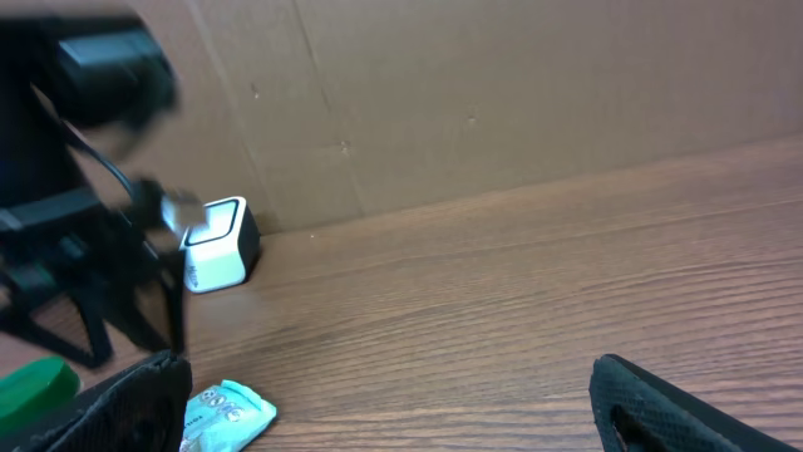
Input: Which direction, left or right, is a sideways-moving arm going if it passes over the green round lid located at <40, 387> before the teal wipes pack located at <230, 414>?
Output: right
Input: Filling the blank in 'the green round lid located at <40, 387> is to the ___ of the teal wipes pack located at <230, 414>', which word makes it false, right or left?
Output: right
